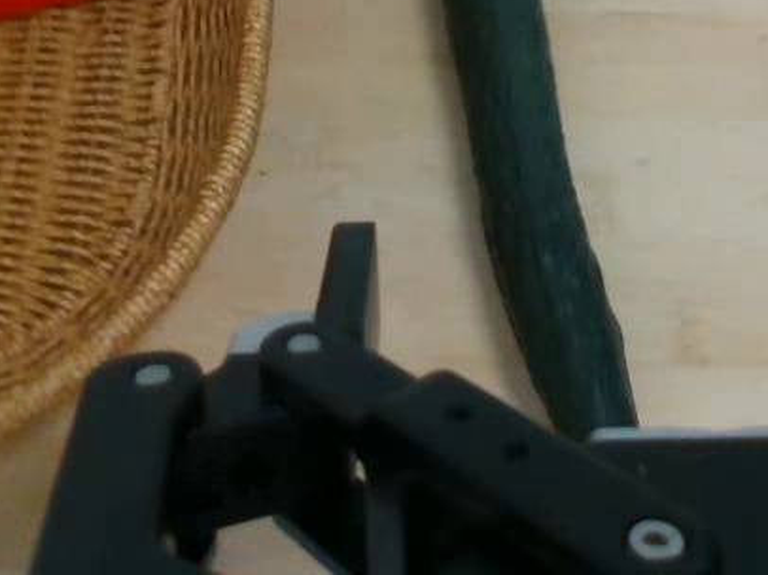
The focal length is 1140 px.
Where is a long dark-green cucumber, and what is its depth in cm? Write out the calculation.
Location: (519, 123)
Opposite edges: (466, 119), (556, 100)
Size in the image = sqrt((556 - 466)^2 + (119 - 100)^2) = 92 px
Actual size ≈ 3.4 cm
Distance from the camera = focal length * actual size / size in the image = 1140 * 3.4 / 92 = 42.1 cm
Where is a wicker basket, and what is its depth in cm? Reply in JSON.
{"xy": [40, 292], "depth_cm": 39.7}
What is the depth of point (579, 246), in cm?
38.6
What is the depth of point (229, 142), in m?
0.347
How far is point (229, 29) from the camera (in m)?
0.435
